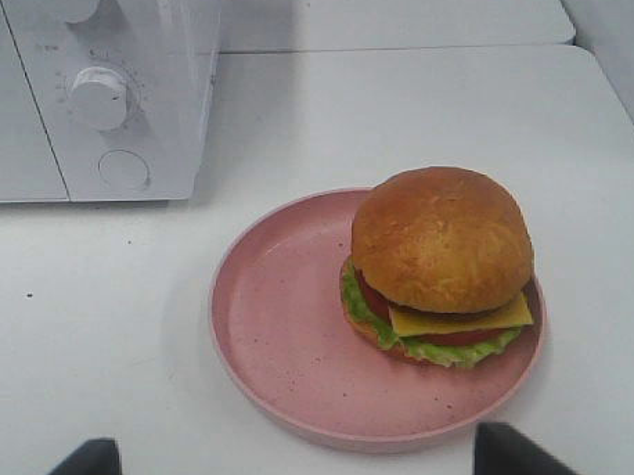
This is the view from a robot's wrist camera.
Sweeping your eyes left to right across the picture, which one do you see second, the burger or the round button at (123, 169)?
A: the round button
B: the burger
B
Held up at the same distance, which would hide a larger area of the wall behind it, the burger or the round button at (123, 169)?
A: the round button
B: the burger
B
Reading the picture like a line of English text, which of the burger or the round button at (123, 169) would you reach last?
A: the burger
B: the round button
A
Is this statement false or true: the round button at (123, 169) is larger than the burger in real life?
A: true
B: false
B
